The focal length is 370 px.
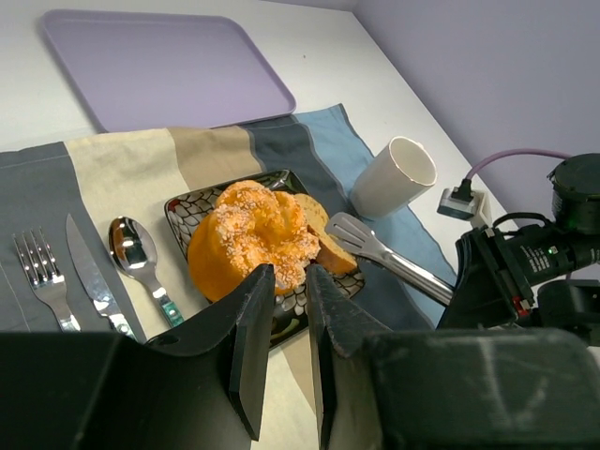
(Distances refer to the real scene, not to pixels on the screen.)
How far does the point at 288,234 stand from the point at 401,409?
344 millimetres

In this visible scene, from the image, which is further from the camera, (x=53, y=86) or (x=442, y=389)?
(x=53, y=86)

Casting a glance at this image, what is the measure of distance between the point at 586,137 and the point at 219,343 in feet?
2.690

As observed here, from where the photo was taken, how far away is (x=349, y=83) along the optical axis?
72.4 centimetres

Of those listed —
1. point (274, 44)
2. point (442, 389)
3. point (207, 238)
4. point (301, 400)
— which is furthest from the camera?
point (274, 44)

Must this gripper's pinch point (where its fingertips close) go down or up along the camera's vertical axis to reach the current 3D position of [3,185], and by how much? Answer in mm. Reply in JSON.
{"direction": "up", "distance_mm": 57}

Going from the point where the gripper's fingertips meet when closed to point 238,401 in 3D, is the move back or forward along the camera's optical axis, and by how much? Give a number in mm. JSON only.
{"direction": "back", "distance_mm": 75}

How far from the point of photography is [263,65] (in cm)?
61.6

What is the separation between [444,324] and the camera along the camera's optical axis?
0.389m

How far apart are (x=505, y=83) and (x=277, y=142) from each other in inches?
20.16

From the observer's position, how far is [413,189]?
0.477 metres

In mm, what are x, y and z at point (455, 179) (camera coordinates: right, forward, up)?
(308, 737, 102)

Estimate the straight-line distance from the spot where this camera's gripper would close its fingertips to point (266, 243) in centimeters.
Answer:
21.5

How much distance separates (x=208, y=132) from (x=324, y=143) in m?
0.202

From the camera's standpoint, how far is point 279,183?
19.03 inches

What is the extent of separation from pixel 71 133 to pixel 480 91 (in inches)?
29.40

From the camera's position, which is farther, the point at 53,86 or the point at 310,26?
the point at 310,26

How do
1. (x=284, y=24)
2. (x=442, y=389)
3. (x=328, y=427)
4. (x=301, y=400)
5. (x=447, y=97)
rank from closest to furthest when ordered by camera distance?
(x=442, y=389), (x=328, y=427), (x=301, y=400), (x=284, y=24), (x=447, y=97)

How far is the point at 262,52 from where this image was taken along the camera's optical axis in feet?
2.090

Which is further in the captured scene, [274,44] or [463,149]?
[463,149]

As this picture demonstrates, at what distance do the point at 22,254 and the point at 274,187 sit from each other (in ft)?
0.896

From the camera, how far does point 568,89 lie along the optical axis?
0.658 m

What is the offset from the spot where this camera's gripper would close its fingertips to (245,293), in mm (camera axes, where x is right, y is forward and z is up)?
(-11, -43, -2)

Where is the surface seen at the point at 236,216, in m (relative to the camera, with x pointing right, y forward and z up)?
(-0.058, 0.323, 0.013)

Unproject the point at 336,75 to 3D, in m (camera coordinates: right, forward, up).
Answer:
(0.066, 0.717, 0.304)

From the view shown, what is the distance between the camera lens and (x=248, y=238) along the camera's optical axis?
1.069 ft

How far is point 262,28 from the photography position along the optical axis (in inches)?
26.66
